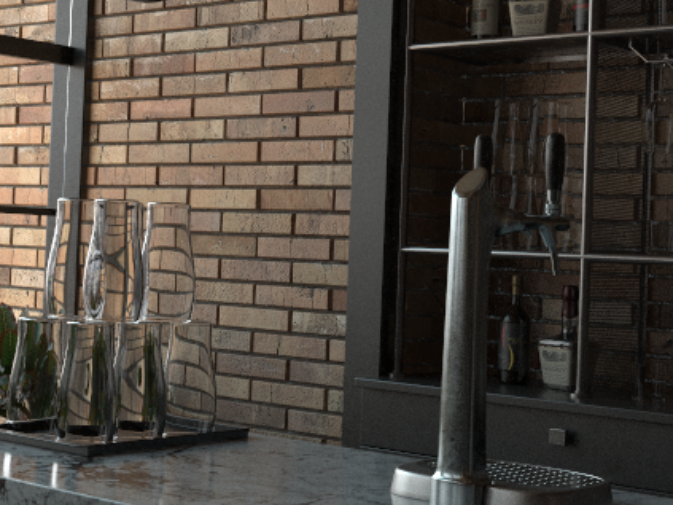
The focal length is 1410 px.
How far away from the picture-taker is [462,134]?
430 cm

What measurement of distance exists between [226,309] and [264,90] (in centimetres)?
68

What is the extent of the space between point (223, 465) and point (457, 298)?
0.51 m

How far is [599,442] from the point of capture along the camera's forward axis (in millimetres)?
3502

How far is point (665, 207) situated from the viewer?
3.93 metres

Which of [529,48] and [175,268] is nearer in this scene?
[175,268]

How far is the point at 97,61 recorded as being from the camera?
15.5 feet

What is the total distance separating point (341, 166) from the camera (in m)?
4.09

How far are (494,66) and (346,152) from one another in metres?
0.55

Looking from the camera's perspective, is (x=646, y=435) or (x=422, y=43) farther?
(x=422, y=43)

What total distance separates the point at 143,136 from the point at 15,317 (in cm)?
75

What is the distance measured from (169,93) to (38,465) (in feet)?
8.25

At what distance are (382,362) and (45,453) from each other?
183 cm

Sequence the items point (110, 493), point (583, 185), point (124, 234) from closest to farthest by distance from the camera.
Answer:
point (110, 493), point (124, 234), point (583, 185)

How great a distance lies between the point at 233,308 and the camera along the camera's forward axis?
4.32 meters

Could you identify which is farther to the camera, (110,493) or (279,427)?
(279,427)

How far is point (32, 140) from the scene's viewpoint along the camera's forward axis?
4646mm

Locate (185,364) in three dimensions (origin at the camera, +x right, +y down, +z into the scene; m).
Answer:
(-0.27, 0.20, 2.50)

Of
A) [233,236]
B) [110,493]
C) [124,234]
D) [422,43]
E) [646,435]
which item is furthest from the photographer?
[233,236]

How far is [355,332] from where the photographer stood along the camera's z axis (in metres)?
4.03

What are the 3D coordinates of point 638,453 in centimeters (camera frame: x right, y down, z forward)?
(71, 47, 344)

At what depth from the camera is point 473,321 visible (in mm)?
1961

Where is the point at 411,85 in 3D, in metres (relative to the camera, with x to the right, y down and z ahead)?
(0.21, -0.47, 4.01)
